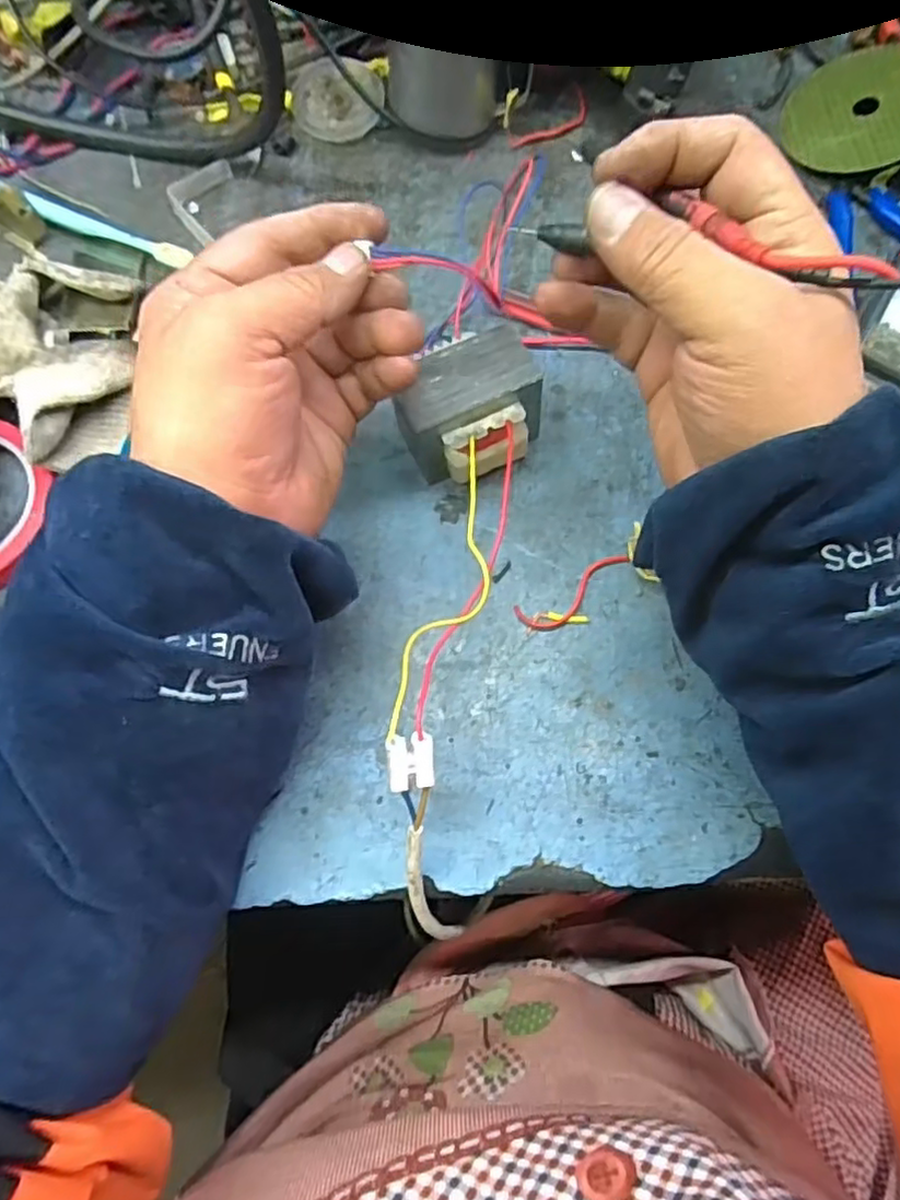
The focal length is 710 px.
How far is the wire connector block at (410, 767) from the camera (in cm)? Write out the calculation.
Endpoints: (413, 733), (412, 790)
Physical span ≈ 2.2 cm
Apparent span = √((413 − 412)² + (790 − 733)²) = 57 px
Distance = focal length × physical span ÷ apparent span = 710 × 2.2 ÷ 57 = 27.4 cm
